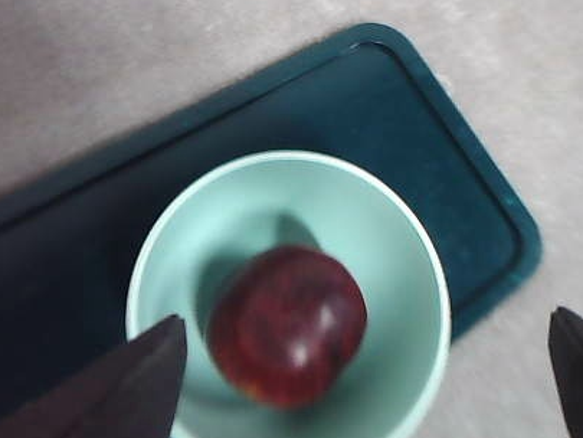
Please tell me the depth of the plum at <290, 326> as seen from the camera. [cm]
The plum at <290, 326> is at a depth of 24.3 centimetres.
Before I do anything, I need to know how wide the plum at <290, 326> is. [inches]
The estimated width of the plum at <290, 326> is 2.1 inches.
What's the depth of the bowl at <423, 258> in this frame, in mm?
From where the picture was taken, the bowl at <423, 258> is about 273 millimetres away.
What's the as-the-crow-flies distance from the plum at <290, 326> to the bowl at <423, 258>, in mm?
distance from the plum at <290, 326> to the bowl at <423, 258> is roughly 64 millimetres
